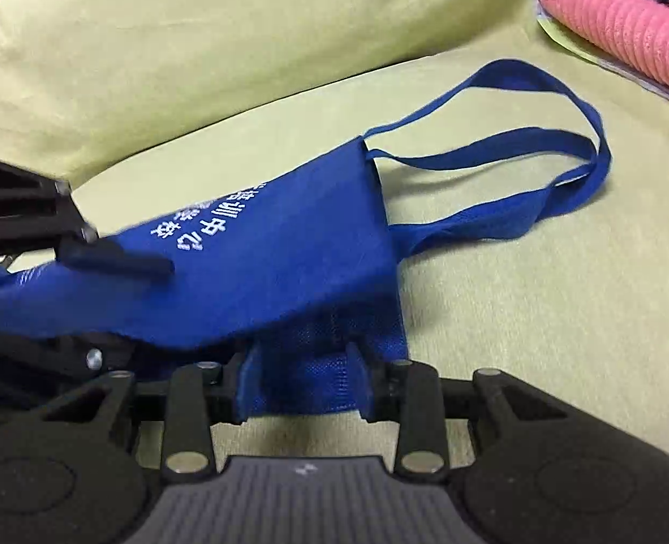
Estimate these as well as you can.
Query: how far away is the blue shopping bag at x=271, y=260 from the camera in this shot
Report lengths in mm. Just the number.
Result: 164
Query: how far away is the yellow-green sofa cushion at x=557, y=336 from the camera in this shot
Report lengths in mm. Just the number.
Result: 142
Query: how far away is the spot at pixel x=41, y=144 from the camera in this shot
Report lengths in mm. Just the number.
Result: 555
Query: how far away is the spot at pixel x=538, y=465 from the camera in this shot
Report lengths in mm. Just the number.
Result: 51
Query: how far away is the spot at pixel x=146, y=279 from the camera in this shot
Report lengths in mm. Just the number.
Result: 178
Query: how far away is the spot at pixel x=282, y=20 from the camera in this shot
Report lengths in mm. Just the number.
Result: 462
